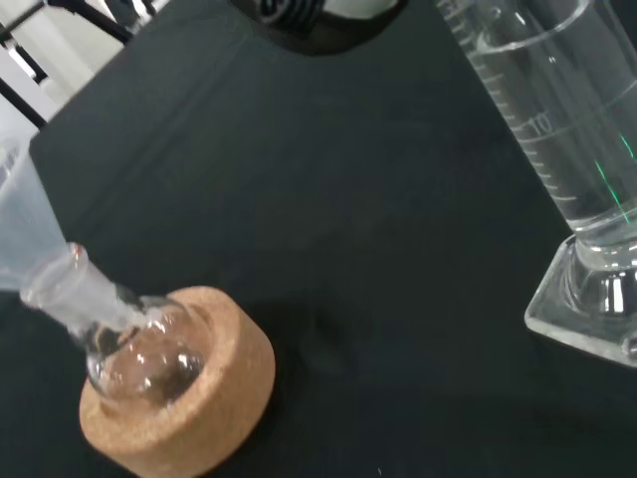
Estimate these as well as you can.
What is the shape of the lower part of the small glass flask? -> The lower part of the flask is round, like a bulb.
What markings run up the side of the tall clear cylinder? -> It has graduation lines with numbers printed along its side.
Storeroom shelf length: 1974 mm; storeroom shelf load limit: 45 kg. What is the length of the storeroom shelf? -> The storeroom shelf is 1974 mm long.
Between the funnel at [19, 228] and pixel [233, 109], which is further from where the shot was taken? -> Pixel [233, 109].
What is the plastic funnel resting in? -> The funnel is resting in the neck of the glass flask.
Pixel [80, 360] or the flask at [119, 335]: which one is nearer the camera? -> The flask at [119, 335].
